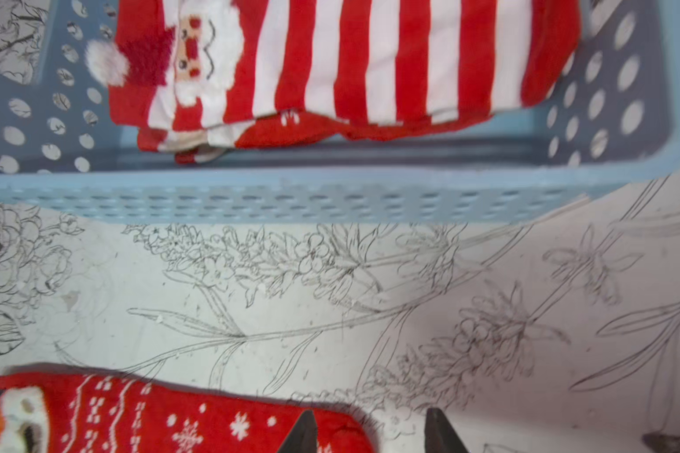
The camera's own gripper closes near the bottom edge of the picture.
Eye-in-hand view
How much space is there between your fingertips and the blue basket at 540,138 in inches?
6.2 inches.
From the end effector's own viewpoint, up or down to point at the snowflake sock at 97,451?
Down.
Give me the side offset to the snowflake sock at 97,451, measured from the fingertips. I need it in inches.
Left 6.1 inches.
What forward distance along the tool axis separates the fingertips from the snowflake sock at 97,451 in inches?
1.6 inches.
